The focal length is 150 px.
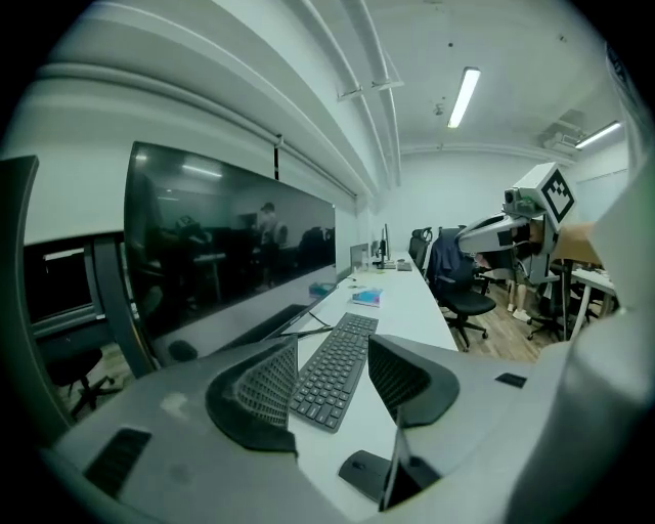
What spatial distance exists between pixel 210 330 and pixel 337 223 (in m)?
1.635

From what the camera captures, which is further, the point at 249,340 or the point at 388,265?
the point at 388,265

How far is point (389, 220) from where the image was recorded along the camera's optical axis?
3097mm

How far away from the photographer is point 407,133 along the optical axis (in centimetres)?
244.2

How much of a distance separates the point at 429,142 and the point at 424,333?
3555 millimetres

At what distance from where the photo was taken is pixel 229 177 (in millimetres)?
211

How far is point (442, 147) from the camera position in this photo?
2229 millimetres

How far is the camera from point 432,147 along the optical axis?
2.302 metres

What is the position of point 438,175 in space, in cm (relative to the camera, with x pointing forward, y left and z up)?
(253.9, -222.1, 174.5)

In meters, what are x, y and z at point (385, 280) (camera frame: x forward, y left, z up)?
(1.092, -0.408, -0.148)

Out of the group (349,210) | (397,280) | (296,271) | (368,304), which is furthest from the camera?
(349,210)

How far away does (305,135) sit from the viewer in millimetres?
852

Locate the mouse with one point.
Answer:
(367, 472)

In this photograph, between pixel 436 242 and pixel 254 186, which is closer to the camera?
pixel 254 186

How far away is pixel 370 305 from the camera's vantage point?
2.279 ft

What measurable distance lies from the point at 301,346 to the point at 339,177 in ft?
5.680

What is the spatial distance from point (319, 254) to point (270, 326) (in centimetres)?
28.2

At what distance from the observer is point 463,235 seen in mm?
176
